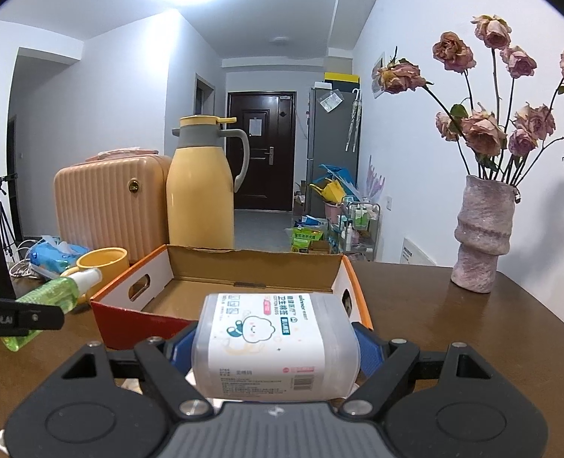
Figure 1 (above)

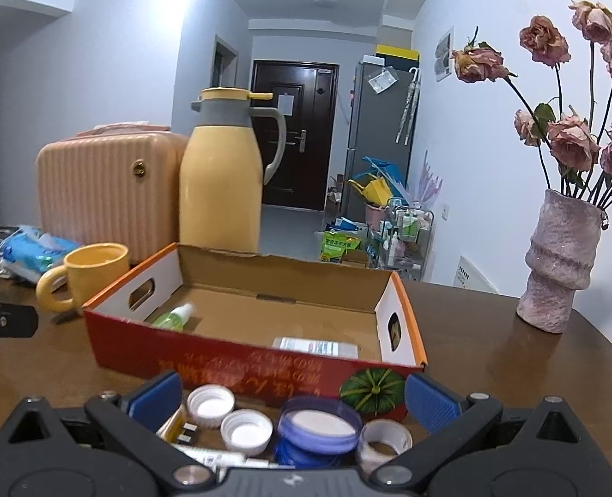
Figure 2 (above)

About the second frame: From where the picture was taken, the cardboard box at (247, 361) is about 0.28 metres away.
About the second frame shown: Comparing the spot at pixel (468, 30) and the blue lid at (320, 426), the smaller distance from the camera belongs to the blue lid at (320, 426).
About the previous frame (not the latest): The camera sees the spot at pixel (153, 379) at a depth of 0.06 metres.
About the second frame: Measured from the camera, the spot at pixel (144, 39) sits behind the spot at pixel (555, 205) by 1.86 metres.
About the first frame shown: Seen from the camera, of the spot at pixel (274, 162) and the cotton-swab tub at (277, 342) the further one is the spot at pixel (274, 162).
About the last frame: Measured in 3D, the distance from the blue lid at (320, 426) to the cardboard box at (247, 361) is 0.08 metres.
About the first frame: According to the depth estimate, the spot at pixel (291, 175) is 4.71 metres from the camera.
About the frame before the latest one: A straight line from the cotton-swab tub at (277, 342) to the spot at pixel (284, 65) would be 4.84 metres long.
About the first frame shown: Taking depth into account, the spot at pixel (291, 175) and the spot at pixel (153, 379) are 4.75 metres apart.
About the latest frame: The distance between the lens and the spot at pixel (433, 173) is 2.16 metres.
